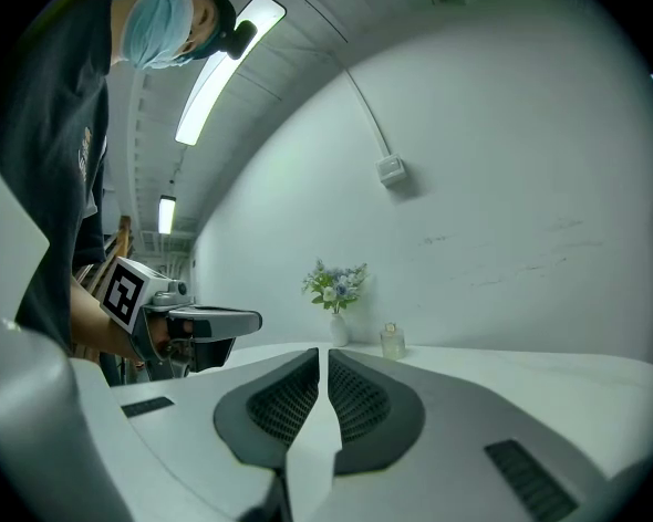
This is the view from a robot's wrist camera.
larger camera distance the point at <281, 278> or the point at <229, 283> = point at <229, 283>
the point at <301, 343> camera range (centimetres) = 77
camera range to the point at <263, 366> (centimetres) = 8
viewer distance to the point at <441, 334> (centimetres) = 44
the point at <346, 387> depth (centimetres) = 8
